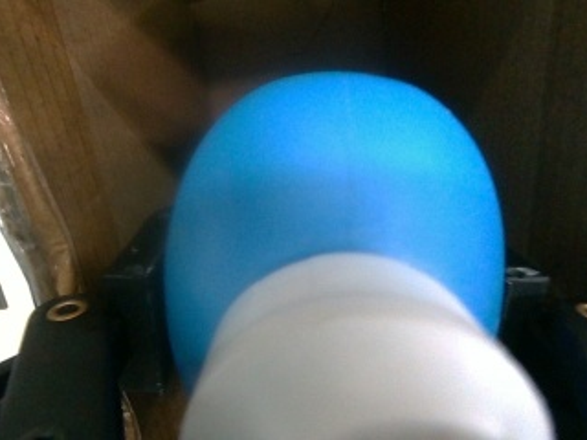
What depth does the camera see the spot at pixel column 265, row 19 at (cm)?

19.0 cm.

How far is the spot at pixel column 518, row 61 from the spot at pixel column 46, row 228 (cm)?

10.1 cm.

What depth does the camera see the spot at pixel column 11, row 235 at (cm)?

5.9 cm.

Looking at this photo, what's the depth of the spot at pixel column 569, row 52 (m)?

0.078 m.

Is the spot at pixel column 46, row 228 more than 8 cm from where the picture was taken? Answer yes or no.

No.

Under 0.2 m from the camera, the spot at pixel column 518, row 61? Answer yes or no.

Yes.

